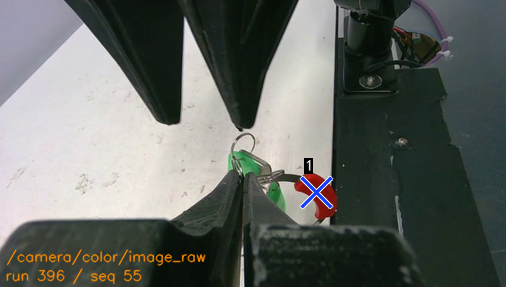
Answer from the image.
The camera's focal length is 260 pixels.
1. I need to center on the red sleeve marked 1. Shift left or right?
right
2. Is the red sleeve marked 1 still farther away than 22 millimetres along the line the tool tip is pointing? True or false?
false
